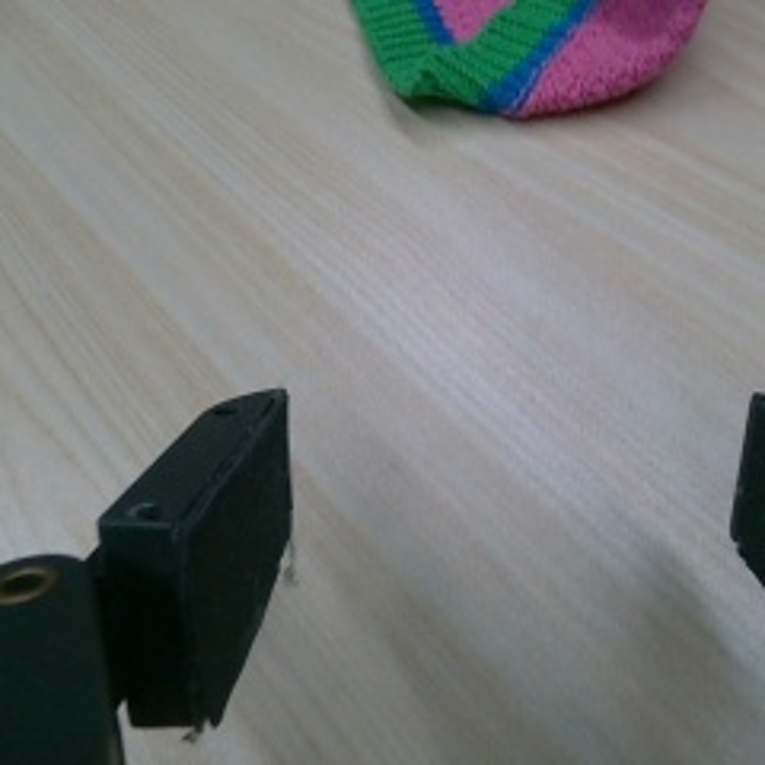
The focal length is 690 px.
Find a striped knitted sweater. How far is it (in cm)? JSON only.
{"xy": [524, 58], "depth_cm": 17.6}
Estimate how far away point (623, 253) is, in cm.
15.4
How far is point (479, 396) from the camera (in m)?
0.139
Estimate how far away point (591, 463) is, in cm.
13.0
